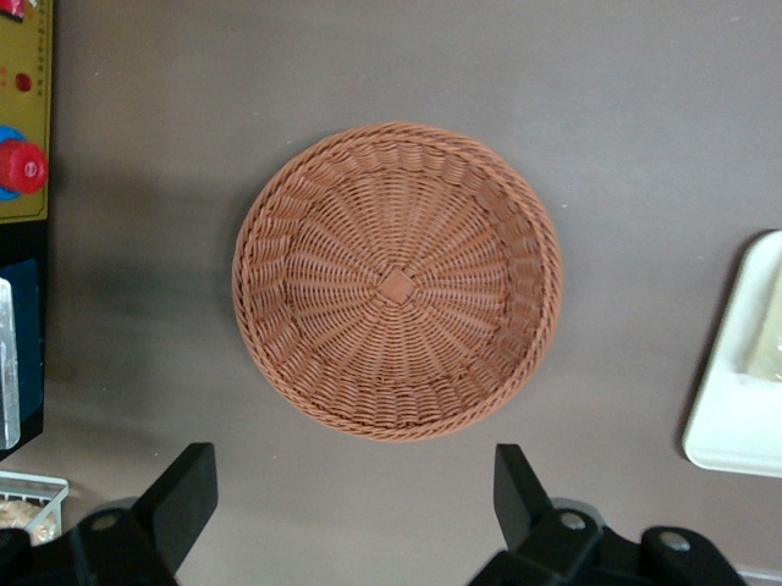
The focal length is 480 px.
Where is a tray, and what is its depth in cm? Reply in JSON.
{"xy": [732, 415], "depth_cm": 50.9}
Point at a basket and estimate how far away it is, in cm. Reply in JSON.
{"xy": [397, 281], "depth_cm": 45.9}
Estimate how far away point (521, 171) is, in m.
0.443
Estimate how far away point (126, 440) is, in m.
0.533
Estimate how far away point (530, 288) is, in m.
0.436
